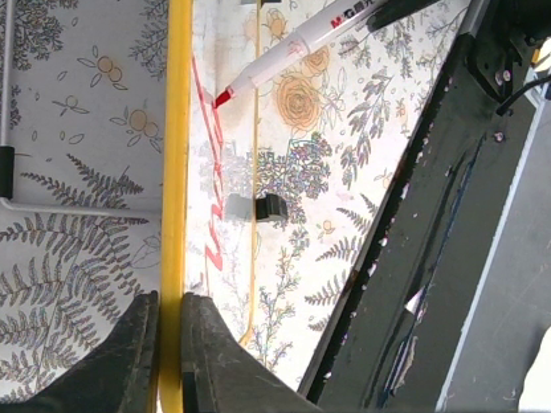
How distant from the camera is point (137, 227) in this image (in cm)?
32.6

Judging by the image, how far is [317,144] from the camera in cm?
42.4

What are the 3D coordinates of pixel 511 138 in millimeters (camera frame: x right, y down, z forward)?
(219, -63, 582)

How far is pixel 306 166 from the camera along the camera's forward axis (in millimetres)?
416

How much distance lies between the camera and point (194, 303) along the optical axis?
12.5 centimetres

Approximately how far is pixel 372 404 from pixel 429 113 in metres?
0.25

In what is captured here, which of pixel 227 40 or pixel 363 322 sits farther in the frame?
pixel 363 322

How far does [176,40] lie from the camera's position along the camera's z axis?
0.476 feet

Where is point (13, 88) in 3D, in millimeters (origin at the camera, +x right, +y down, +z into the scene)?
(-138, -63, 286)

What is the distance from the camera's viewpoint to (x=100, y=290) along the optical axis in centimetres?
30.7

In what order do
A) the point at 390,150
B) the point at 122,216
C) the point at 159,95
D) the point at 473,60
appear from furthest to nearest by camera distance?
the point at 473,60 → the point at 390,150 → the point at 159,95 → the point at 122,216

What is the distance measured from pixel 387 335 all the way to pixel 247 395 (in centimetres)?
39.5

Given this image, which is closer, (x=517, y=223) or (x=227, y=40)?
(x=227, y=40)

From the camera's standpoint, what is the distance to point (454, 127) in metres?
0.53

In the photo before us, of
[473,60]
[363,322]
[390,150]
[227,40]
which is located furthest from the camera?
[473,60]

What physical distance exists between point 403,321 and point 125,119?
0.27m

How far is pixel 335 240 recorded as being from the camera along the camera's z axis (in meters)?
0.43

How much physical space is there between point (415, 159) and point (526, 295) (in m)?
0.19

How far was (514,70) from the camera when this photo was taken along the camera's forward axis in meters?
0.58

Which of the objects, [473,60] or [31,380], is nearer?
[31,380]

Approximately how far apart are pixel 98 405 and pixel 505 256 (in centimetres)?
54.3

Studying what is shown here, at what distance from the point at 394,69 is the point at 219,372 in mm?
432

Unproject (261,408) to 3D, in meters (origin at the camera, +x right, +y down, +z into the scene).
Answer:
(-0.002, 0.027, 0.074)
